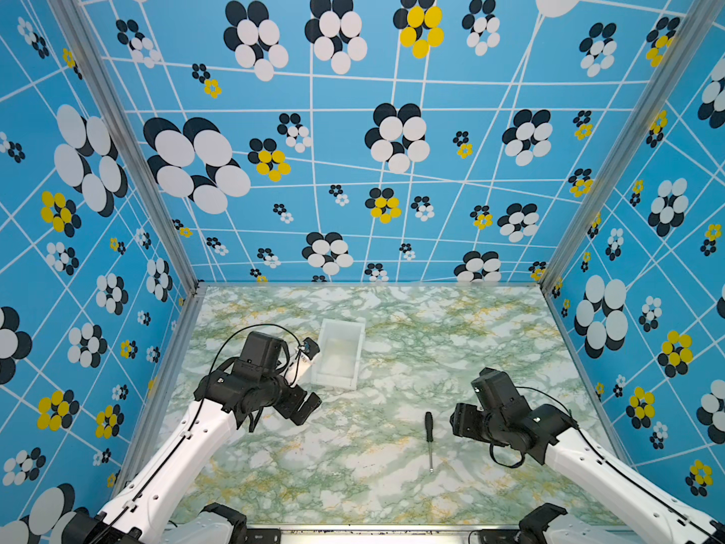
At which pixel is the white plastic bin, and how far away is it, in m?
(341, 341), 1.078 m
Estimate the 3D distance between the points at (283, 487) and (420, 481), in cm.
30.7
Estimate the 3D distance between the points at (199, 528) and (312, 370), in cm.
44.6
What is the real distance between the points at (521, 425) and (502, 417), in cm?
6.3
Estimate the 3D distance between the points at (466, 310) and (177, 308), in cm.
92.1
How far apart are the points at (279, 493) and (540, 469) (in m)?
0.598
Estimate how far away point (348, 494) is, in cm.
82.1
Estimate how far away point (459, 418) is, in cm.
75.7
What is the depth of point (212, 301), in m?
1.187
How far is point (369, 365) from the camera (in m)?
1.033
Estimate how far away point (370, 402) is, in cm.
96.2
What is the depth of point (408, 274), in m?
1.240
